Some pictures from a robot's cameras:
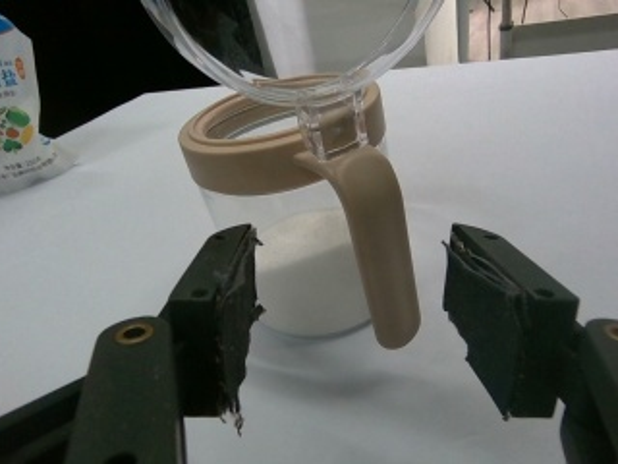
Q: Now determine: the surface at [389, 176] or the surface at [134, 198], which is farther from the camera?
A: the surface at [134, 198]
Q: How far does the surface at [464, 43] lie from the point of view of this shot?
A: 229.1cm
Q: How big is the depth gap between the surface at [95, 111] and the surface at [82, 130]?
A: 70.8cm
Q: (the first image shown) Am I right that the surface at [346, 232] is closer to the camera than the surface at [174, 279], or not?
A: yep
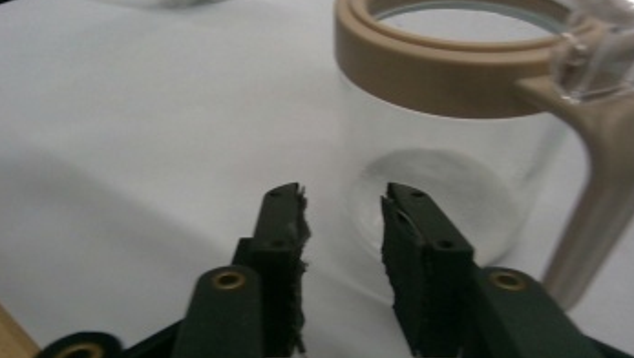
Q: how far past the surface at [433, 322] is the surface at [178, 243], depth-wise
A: 10.0cm
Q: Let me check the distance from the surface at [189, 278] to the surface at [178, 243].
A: 2.0cm
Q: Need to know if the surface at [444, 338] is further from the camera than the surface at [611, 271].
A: nope
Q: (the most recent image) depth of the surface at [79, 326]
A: 15.2cm
